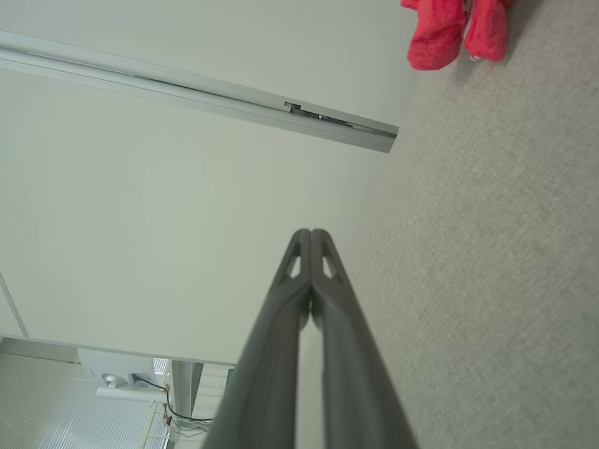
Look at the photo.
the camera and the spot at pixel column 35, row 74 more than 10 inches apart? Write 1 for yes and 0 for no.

1

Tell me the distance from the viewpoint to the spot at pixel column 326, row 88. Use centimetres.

Approx. 62.6 centimetres

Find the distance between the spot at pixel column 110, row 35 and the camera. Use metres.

Approx. 0.573 metres

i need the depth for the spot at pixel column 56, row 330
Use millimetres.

Approx. 1099 millimetres

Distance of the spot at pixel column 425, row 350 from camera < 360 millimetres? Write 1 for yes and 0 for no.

1

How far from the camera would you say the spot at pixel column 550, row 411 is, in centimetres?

Approx. 13.2 centimetres

